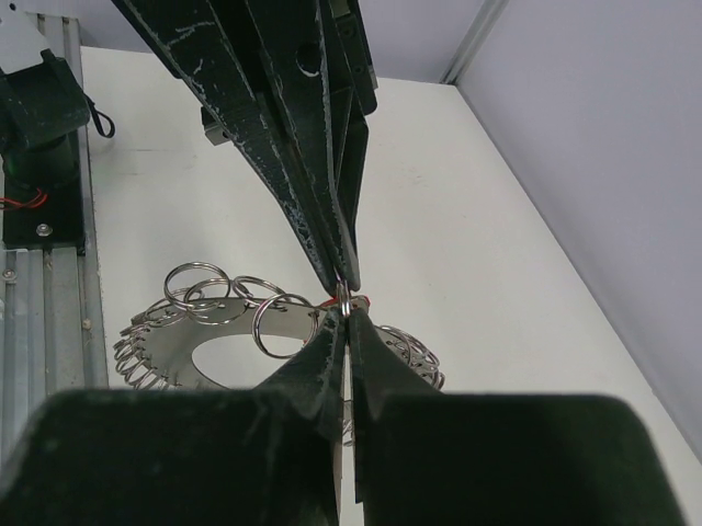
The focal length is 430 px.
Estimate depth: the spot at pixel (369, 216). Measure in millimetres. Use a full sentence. The spot at pixel (369, 216) lies at roughly 619 mm from the camera.
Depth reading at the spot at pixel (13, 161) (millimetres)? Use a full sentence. The scene depth at the spot at pixel (13, 161) is 428 mm.
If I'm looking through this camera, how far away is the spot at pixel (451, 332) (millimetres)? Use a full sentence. Along the camera's viewing axis, the spot at pixel (451, 332) is 558 mm out.
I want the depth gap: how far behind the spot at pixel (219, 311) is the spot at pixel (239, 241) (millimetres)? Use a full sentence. With the spot at pixel (219, 311) set to zero depth, the spot at pixel (239, 241) sits at 366 mm.
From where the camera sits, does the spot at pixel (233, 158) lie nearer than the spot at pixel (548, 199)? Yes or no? yes
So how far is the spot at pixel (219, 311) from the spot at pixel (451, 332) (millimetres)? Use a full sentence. The 3D distance between the spot at pixel (219, 311) and the spot at pixel (451, 332) comes to 444 mm.
